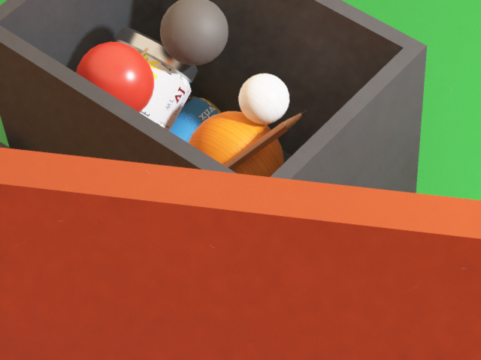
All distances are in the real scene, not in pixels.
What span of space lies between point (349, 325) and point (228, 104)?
679 millimetres

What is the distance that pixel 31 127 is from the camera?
1.15 meters

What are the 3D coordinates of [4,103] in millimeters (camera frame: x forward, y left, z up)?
(1154, 200, 65)

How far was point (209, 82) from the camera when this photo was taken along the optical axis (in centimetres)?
128.7

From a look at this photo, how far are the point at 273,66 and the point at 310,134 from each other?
75 mm

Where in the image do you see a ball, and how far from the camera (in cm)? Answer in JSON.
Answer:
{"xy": [264, 98], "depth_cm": 108.6}

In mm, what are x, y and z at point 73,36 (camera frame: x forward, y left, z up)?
(1181, 145, 125)

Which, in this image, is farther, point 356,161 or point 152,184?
point 356,161

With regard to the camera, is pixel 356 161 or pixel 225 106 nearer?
pixel 356 161

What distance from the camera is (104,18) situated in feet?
3.95

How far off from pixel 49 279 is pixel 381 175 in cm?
51.1

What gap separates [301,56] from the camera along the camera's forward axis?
115.3 centimetres

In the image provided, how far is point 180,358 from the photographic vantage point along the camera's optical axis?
0.68 metres

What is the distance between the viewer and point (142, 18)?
1.25 meters

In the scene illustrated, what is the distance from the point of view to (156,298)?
0.64 metres

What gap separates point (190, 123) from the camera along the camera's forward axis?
1233 mm

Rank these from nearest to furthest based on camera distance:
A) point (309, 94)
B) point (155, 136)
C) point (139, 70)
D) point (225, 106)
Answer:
point (155, 136), point (139, 70), point (309, 94), point (225, 106)

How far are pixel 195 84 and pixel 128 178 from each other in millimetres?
724
